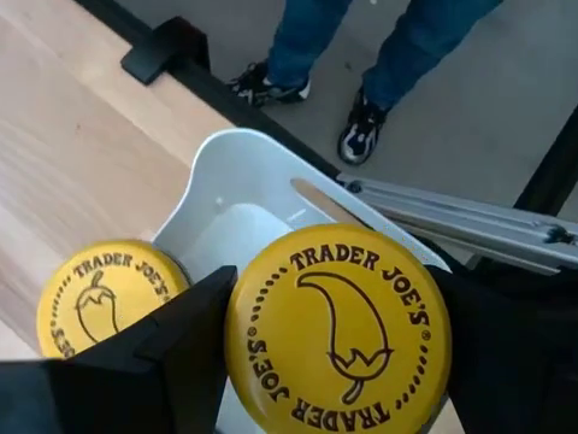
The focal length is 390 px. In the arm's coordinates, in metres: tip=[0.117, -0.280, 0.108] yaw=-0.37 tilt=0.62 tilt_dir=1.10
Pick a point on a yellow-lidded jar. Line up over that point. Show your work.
Yellow-lidded jar: at (337, 328)
Going straight down, the gripper lands at: (325, 289)
Error right in the image ~ -0.002 m
Error up in the image ~ -0.011 m
Image right, in the arm's axes = (cos(yaw), sin(yaw)) = (cos(-0.37), sin(-0.37)) = (0.932, -0.362)
Image up, in the arm's axes = (-sin(yaw), cos(yaw)) = (0.362, 0.932)
Move = error right * image right + error up * image up = -0.002 * (0.932, -0.362) + (-0.011) * (0.362, 0.932) = (-0.006, -0.010) m
New position = tip + move = (0.117, -0.280) + (-0.006, -0.010) = (0.111, -0.290) m
Distance to move = sqrt((-0.006)**2 + (-0.010)**2) = 0.012 m
Already lined up (within 0.02 m)? 0.012 < 0.02, so yes
